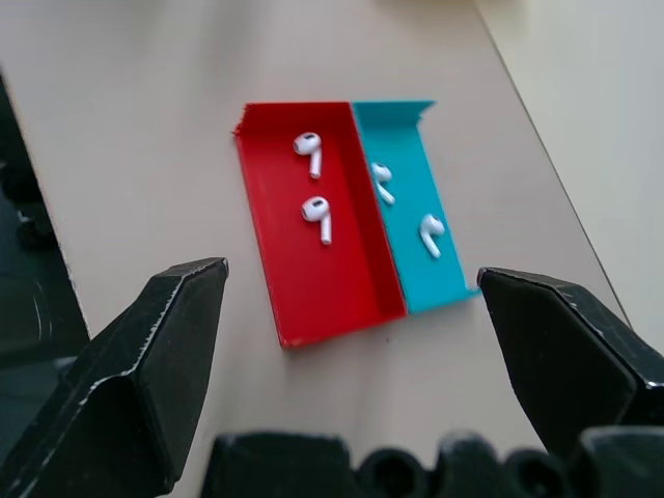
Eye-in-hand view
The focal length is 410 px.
quick check: the spot at (562, 425) or the spot at (414, 234) closer to cam? Answer in JSON.
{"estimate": "spot at (562, 425)"}
Compute the norm of the vector from the spot at (414, 234) to the spot at (396, 375). Answer in cm. Answer in JSON.
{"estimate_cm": 10.0}
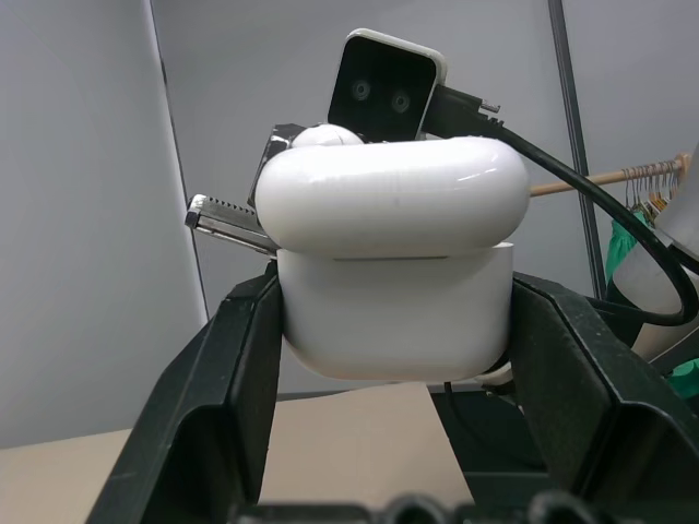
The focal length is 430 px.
Compute the norm of the vector from the spot at (640, 459) to the spot at (421, 283). Answer in cm. Answer in JSON.
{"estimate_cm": 4.5}
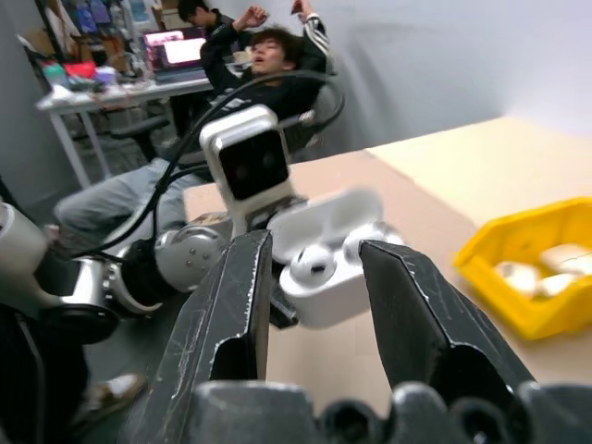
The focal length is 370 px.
Compute the norm of the vector from the spot at (243, 252) to the spot at (455, 218). Answer in cm. Answer in JSON.
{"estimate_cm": 51.2}
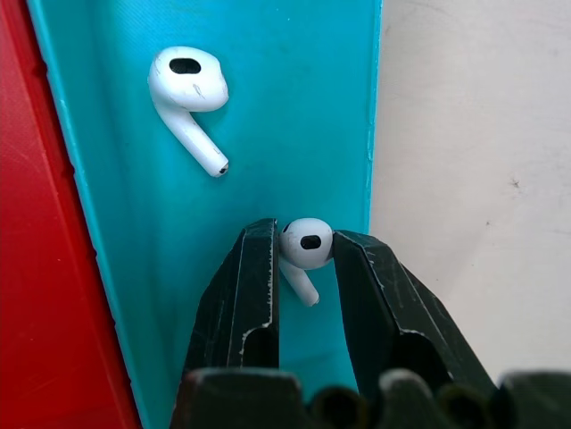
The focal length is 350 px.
Compute the norm of the vector from the spot at (71, 345) to the spot at (115, 367). Answer in cm. Answer in JSON.
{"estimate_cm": 1.3}
